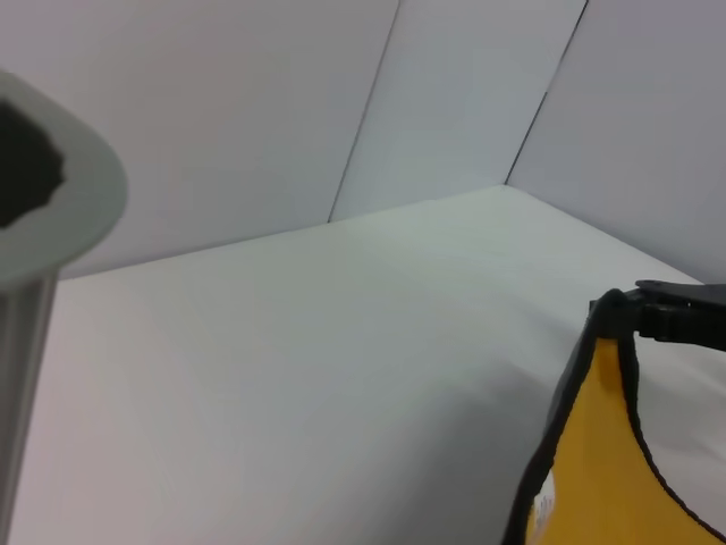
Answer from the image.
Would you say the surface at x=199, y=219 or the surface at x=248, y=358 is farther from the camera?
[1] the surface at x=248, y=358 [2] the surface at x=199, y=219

[2] the surface at x=199, y=219

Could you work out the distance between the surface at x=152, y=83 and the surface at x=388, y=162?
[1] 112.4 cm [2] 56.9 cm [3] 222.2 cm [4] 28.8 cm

[4] 28.8 cm

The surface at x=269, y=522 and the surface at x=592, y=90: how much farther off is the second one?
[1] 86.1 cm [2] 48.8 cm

[2] 48.8 cm

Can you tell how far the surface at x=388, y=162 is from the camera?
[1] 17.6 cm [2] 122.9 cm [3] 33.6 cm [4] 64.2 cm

[4] 64.2 cm

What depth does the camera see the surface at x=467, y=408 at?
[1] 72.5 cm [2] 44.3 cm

[2] 44.3 cm

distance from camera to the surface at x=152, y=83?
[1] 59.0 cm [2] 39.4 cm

[2] 39.4 cm

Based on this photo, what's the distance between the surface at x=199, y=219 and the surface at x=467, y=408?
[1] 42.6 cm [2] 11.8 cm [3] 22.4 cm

[3] 22.4 cm

